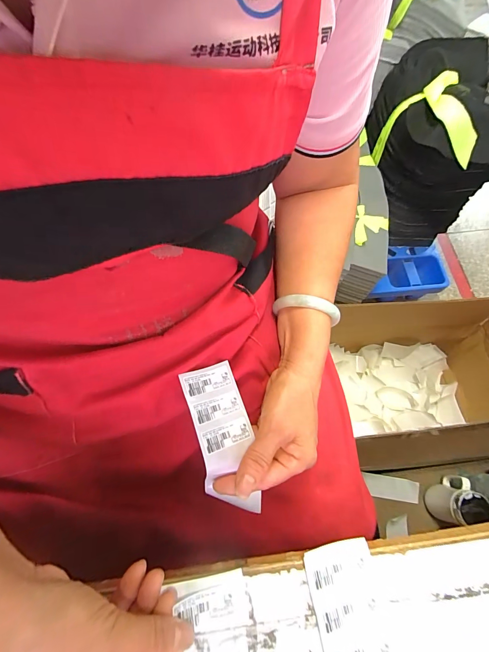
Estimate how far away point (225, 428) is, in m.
0.27
